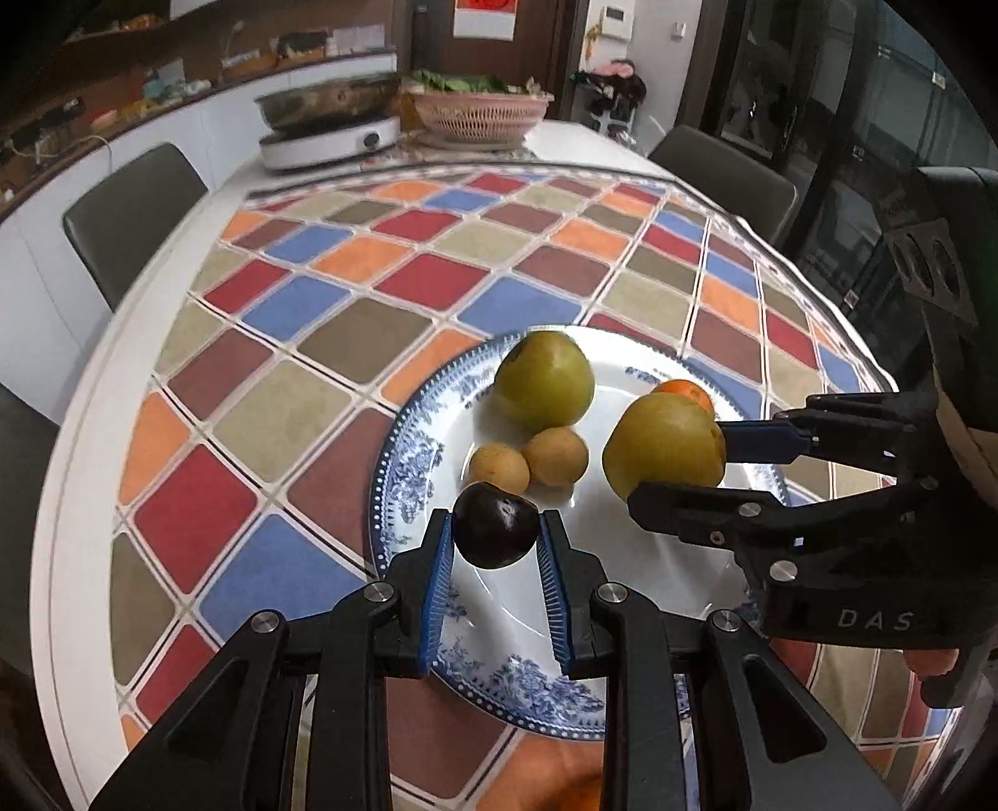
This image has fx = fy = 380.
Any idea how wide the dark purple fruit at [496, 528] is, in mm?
27 millimetres.

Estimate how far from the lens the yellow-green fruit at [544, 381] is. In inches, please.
6.5 inches.

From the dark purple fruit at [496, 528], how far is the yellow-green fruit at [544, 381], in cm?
7.7 centimetres.

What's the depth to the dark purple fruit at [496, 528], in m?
0.110 metres.

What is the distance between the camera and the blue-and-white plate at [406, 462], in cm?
17.2 centimetres.

